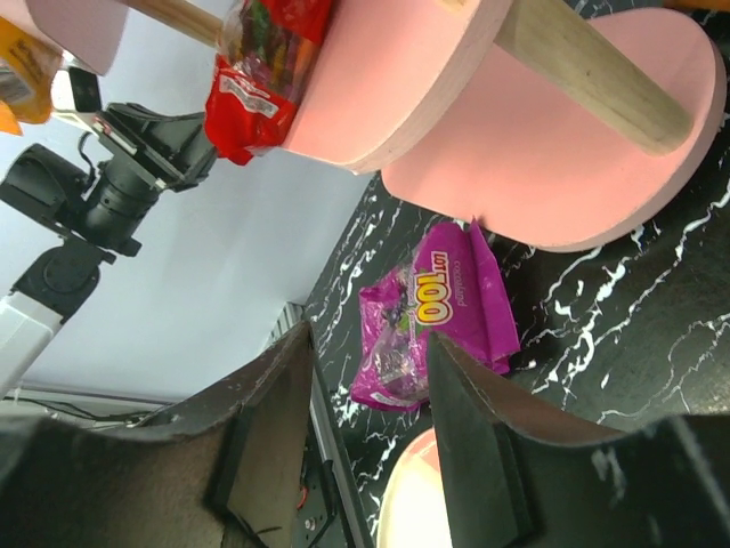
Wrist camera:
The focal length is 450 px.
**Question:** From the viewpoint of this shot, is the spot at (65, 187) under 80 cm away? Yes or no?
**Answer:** yes

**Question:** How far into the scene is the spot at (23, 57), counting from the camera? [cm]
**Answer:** Estimated at 23.5 cm.

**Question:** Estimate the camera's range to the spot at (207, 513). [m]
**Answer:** 0.062 m.

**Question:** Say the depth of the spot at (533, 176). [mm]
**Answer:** It's about 353 mm away.

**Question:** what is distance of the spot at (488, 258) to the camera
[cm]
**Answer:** 36.8 cm, roughly.

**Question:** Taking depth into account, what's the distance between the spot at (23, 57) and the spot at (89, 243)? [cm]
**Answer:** Around 26.1 cm.

